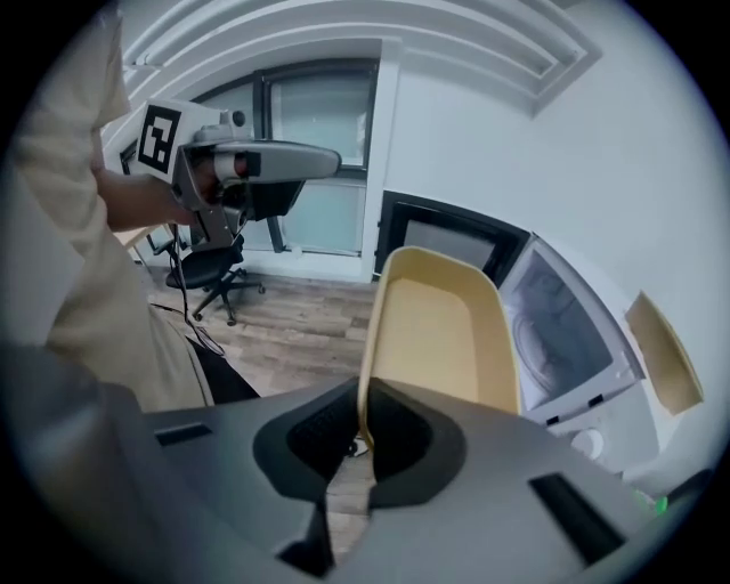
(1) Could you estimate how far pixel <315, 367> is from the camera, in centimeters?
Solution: It's 99.7 cm away.
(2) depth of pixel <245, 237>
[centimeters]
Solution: Somewhere near 164.7 cm.
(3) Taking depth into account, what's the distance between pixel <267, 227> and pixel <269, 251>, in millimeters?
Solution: Close to 281 mm.
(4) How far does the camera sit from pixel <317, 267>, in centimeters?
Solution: I'd say 159.9 cm.
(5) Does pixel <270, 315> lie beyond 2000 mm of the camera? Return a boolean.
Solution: false
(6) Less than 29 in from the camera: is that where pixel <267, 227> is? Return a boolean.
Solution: false
